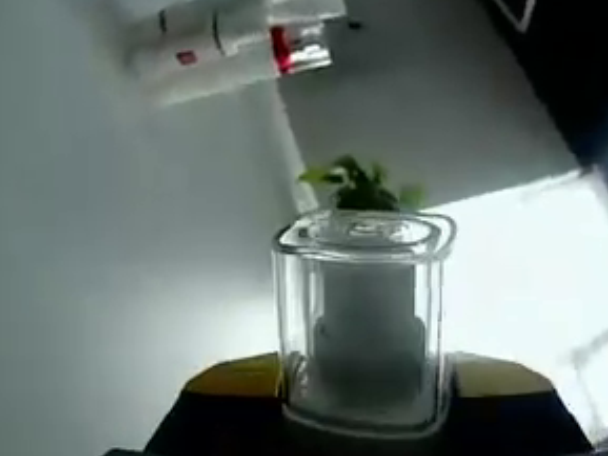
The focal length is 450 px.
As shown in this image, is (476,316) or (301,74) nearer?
(476,316)

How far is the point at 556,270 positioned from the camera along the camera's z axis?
2487 mm

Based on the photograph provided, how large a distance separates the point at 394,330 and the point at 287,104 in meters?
3.12

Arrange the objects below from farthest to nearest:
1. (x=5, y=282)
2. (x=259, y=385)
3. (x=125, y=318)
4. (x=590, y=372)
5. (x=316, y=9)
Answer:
(x=590, y=372)
(x=316, y=9)
(x=125, y=318)
(x=5, y=282)
(x=259, y=385)

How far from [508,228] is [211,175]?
2.53m

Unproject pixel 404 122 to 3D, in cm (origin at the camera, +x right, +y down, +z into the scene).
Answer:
(68.6, -71.5, 293.2)

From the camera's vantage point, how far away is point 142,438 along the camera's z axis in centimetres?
23.7

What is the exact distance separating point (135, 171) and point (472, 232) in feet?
8.59

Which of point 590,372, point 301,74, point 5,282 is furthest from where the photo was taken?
point 301,74

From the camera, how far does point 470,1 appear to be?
3206mm

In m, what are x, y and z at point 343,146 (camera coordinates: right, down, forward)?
(0.264, -0.546, 2.933)

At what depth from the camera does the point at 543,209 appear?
2629 millimetres

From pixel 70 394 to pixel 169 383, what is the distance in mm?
114

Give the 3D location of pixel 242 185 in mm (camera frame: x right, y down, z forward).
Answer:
(-95, -63, 687)

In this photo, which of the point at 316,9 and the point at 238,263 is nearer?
the point at 316,9

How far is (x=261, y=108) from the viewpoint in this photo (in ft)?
3.52

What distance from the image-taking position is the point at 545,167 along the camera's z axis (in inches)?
107.07

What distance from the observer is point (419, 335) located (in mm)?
81

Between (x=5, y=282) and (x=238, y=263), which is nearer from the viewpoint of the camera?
(x=5, y=282)

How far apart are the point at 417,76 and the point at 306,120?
2.903 ft

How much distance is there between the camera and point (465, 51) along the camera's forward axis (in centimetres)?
306.7

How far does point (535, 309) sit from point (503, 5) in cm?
252.0

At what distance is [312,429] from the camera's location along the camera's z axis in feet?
0.28
